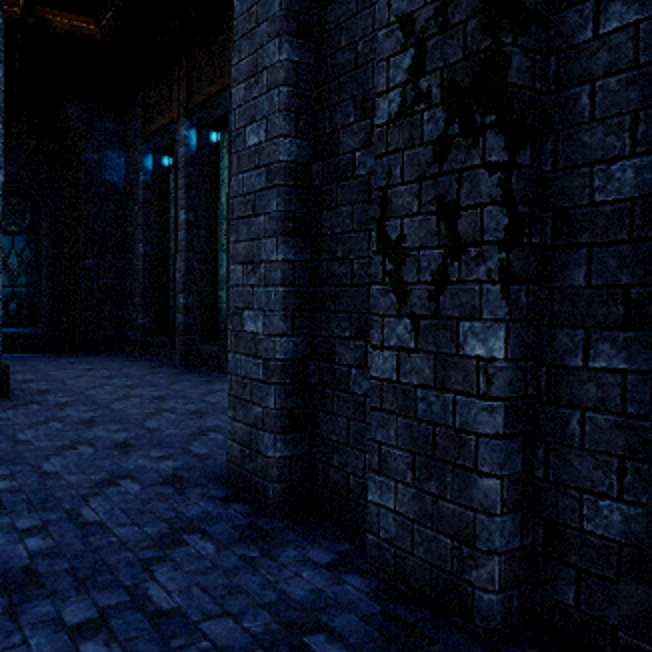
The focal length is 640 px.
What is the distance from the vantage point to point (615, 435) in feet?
9.56

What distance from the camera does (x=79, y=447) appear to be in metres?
6.74

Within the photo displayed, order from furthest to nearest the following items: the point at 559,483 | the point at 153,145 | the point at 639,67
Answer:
1. the point at 153,145
2. the point at 559,483
3. the point at 639,67

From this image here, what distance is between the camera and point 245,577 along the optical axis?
147 inches

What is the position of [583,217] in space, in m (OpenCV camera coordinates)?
(1.18, -0.51, 3.02)

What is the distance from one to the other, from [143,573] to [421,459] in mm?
1761

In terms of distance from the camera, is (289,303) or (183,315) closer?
(289,303)

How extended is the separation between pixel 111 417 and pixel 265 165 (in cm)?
496

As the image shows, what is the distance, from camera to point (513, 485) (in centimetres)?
318

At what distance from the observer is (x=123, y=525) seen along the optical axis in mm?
4490

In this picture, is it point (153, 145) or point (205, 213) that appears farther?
point (153, 145)

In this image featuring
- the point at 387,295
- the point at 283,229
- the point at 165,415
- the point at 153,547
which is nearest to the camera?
the point at 387,295

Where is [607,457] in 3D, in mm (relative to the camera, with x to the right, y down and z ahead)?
(1247, 582, 2945)

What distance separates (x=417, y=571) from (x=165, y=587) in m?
1.40

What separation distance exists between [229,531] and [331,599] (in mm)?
1181

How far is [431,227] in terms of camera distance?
11.3 feet

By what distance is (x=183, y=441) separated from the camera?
23.5 feet

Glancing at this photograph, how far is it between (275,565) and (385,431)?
1.08 metres

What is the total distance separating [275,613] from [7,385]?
8041 millimetres

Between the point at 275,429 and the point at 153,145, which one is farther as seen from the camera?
the point at 153,145

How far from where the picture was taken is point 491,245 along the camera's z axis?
3.10m

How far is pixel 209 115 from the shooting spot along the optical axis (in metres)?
13.7

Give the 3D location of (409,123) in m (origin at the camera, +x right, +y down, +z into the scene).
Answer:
(0.45, -1.13, 3.56)
